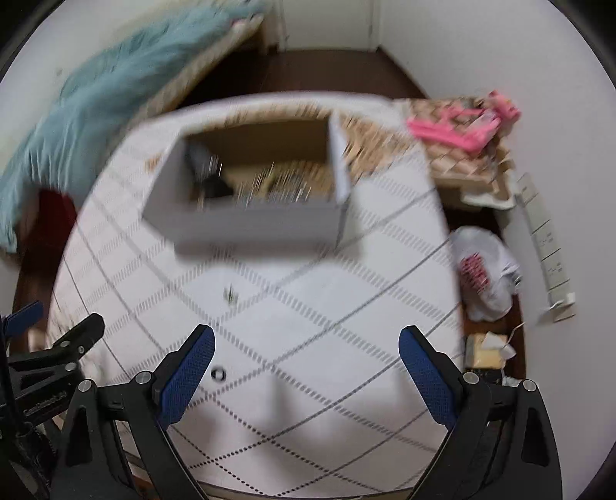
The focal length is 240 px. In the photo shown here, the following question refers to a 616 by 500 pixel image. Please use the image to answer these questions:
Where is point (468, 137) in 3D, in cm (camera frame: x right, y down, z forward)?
(53.5, -41.2, 56.7)

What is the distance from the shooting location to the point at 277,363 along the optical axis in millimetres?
188

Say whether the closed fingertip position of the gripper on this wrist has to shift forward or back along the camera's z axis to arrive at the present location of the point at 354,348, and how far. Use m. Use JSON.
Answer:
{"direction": "forward", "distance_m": 0.061}

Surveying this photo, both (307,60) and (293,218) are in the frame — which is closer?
(293,218)

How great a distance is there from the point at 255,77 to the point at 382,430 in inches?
75.23

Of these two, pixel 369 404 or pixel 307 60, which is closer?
pixel 369 404

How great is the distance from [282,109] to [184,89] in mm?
541

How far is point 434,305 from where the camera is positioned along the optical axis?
7.87 inches

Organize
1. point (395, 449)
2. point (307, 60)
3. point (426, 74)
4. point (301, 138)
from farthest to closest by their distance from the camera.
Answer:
point (307, 60) → point (426, 74) → point (301, 138) → point (395, 449)

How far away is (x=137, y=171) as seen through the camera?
0.999 feet

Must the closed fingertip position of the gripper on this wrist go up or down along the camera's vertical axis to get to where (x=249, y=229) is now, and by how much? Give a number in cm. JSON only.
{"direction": "up", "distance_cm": 6.4}

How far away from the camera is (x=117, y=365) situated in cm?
18.5

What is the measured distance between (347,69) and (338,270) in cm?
181.1

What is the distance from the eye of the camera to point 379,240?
0.753ft

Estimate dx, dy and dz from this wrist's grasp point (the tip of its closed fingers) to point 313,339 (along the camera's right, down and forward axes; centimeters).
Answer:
(0.5, 3.0, 6.6)

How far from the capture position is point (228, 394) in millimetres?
177

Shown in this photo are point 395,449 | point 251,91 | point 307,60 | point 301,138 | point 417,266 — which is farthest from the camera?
point 307,60

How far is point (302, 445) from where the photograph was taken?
157 millimetres

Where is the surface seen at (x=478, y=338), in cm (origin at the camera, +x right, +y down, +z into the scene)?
(47.4, 21.2, 50.3)

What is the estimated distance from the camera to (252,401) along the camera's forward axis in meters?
0.175

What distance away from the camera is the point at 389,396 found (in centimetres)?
17.0

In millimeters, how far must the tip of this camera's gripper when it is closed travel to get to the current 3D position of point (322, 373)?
79

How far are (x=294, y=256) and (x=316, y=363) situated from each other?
3.99 inches

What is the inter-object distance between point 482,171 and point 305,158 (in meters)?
0.661

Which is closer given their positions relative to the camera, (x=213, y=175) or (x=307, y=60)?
(x=213, y=175)

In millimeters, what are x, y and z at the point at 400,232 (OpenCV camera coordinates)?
(98, -30, 232)

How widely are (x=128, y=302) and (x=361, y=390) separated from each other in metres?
0.262
